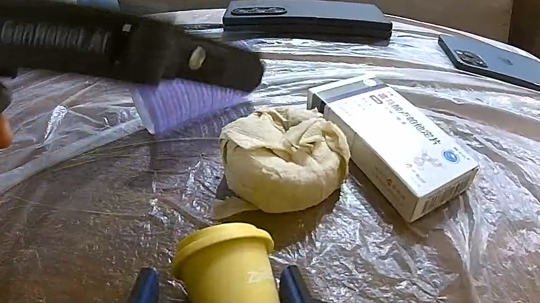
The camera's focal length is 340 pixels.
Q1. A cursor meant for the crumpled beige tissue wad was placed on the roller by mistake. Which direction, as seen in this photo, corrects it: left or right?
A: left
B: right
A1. B

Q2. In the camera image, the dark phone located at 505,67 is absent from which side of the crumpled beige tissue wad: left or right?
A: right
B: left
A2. B

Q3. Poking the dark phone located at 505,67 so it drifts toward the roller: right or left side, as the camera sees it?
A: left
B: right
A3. B

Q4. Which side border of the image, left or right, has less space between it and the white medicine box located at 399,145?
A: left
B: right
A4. B

